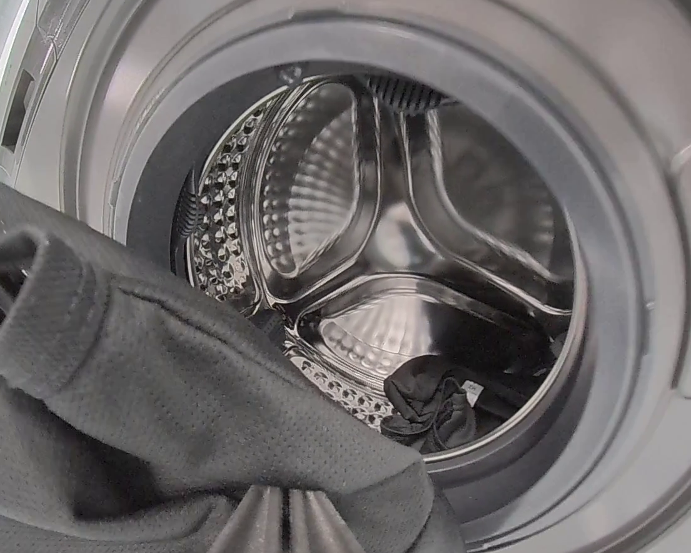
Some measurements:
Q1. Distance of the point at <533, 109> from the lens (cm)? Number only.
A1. 9

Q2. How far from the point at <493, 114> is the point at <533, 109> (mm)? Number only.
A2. 13

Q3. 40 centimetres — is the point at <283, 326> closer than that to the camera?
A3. No

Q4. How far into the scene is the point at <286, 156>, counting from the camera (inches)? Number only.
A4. 18

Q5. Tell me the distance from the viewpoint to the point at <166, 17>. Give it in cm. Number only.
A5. 13

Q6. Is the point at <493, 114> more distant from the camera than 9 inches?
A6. No

